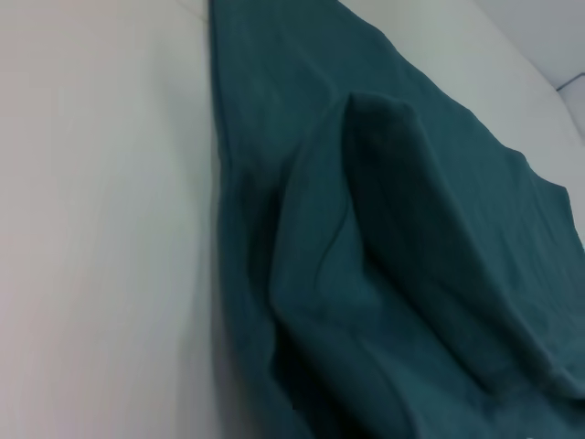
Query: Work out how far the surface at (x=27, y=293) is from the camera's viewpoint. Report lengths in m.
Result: 0.164
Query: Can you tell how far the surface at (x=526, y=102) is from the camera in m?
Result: 0.833
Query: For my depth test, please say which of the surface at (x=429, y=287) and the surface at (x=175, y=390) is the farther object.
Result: surface at (x=429, y=287)
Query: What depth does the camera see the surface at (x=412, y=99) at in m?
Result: 0.479
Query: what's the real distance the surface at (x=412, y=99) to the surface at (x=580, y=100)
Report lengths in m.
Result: 0.746
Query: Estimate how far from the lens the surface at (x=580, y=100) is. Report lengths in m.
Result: 1.062
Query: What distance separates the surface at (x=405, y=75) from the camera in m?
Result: 0.493
